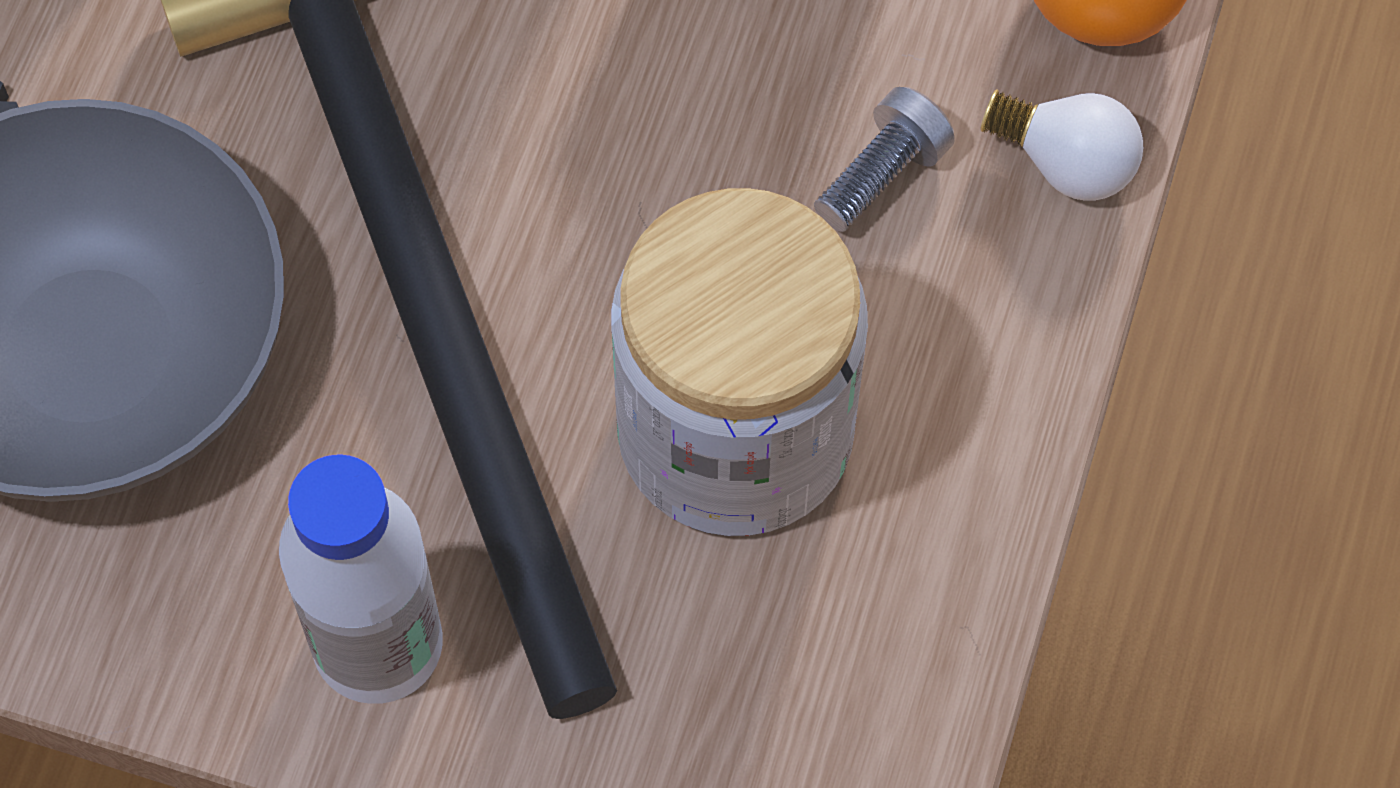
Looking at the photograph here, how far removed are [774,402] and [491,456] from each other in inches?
5.23

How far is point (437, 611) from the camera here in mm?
1085

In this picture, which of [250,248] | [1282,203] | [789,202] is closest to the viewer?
[789,202]

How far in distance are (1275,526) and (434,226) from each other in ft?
3.448

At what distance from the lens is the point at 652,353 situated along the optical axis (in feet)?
3.352

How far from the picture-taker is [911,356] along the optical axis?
1.150m

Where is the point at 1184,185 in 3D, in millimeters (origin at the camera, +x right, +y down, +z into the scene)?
(330, -142, 2172)

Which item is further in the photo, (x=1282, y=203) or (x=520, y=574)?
(x=1282, y=203)

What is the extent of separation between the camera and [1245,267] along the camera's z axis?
214.8cm

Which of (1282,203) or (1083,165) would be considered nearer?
(1083,165)

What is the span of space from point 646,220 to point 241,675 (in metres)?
0.224

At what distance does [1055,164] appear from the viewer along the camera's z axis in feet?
3.772

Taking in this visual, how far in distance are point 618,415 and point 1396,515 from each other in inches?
43.09

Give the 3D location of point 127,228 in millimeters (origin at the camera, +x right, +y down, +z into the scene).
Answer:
(-208, -60, 1160)

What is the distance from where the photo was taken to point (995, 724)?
3.598ft

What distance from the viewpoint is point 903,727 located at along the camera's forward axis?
1096mm

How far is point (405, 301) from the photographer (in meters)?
1.135

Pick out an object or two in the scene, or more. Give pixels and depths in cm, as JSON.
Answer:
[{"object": "jar", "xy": [738, 361], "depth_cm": 102.1}, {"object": "bulb", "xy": [1072, 141], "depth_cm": 114.4}]
